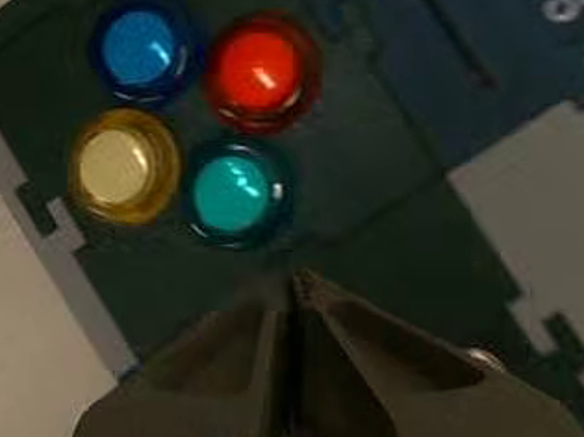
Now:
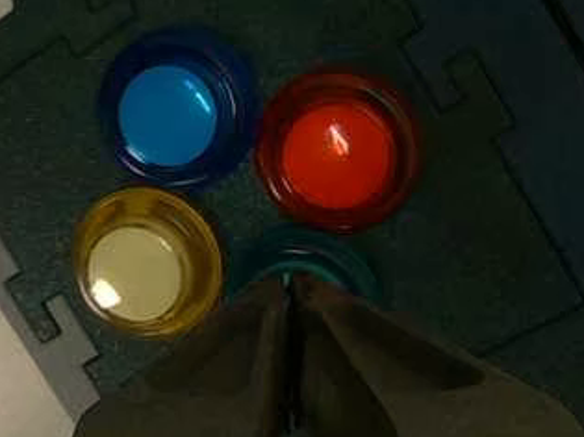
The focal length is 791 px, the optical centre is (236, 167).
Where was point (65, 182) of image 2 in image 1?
[64, 108]
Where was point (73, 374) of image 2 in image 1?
[67, 260]
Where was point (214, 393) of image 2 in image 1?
on the gripper
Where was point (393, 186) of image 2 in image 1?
[300, 91]
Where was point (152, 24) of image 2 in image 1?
out of view
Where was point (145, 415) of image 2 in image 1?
on the gripper
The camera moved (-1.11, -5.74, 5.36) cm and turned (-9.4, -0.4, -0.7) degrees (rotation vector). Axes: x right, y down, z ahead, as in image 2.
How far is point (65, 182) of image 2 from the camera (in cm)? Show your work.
Same point in image 1: (64, 108)
Lens distortion: small
Without the rotation = (64, 108) rotated by (9.4, 0.4, 0.7) degrees = (67, -27)
Shift in y = -27 - 182 = -209 px
Pixels from centre = -27 - 167 = -194 px
Depth = (focal length × move down - pixels from centre × move ahead) / shift = (791 × (-5.74) - (-194) × 5.36) / (-209) = (-4540.34 - (-1039.84)) / (-209) = -3500.5 / (-209) = 16.7 cm
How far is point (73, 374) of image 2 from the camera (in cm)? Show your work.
Same point in image 1: (67, 260)
Lens distortion: small
Without the rotation = (67, 260) rotated by (9.4, 0.4, 0.7) degrees = (73, 128)
Shift in y = 128 - 374 = -246 px
Pixels from centre = 128 - 167 = -39 px
Depth = (focal length × move down - pixels from centre × move ahead) / shift = (791 × (-5.74) - (-39) × 5.36) / (-246) = (-4540.34 - (-209.04)) / (-246) = -4331.3 / (-246) = 17.6 cm
